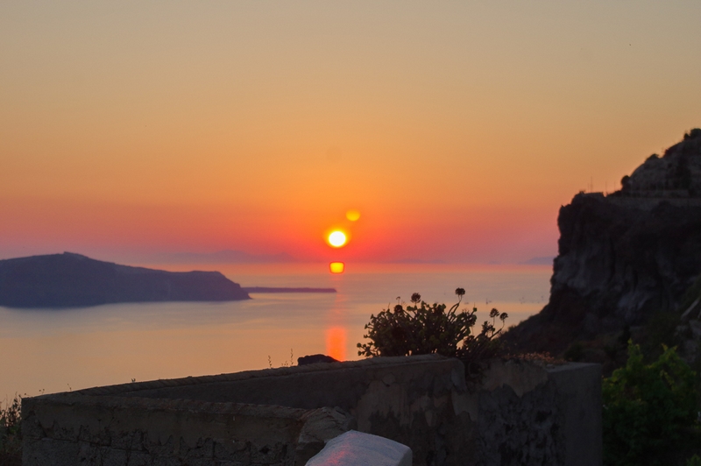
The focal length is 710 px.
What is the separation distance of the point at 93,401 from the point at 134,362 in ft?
190

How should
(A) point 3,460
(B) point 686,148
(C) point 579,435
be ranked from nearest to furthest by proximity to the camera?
(A) point 3,460 < (C) point 579,435 < (B) point 686,148

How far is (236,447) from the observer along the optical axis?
467cm

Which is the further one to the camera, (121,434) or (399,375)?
(399,375)

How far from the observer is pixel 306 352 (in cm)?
4450

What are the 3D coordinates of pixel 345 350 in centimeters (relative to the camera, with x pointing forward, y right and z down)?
(4722, -32, 789)

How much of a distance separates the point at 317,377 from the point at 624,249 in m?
50.9

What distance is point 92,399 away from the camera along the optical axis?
5.31 meters

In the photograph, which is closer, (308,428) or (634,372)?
(308,428)

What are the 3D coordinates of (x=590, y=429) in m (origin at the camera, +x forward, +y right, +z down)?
(10.50, 3.57, 2.93)

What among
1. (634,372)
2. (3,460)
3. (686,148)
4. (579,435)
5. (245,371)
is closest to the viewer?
(245,371)

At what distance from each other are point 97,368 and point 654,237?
4429cm

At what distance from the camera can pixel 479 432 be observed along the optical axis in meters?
8.18

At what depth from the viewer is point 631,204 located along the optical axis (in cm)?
5503

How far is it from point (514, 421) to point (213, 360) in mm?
47479

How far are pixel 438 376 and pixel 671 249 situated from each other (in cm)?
4899

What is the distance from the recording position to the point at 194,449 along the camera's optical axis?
15.8 ft

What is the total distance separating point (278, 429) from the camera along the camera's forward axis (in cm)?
453

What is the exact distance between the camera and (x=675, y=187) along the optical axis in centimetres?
5669

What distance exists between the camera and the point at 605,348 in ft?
132

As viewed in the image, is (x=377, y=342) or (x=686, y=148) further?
(x=686, y=148)

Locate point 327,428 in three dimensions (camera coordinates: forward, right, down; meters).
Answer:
(4.09, -0.13, 1.14)

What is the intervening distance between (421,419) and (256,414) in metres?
3.31
